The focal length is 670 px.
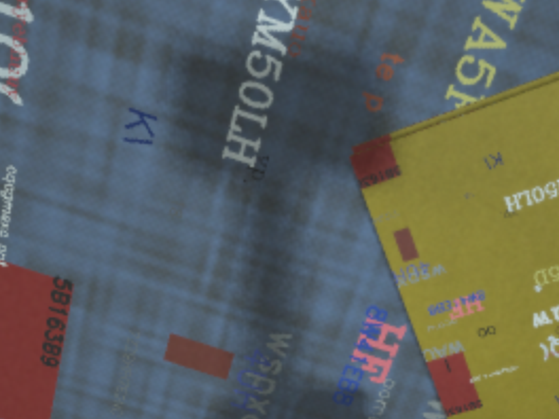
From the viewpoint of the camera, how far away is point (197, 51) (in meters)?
0.172

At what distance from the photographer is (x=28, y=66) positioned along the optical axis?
180 millimetres

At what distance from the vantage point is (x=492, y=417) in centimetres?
17.5

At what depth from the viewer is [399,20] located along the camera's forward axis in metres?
0.162

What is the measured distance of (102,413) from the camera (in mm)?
208
